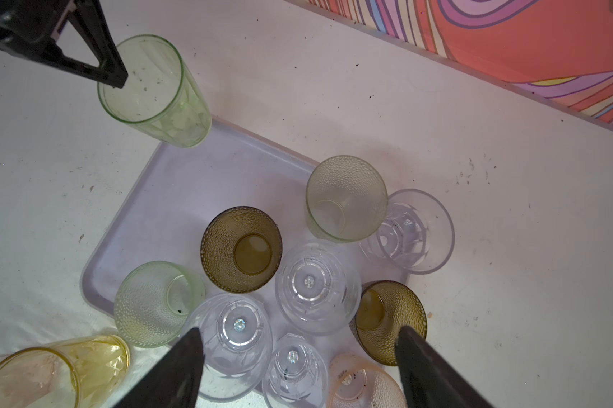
> What is the lateral distance, with direction, from the gripper tips to the tray near (237, 170)?
9.2 centimetres left
> How far past the fingertips, in the pointing direction, is the tray near (237, 170)?
26.9 centimetres
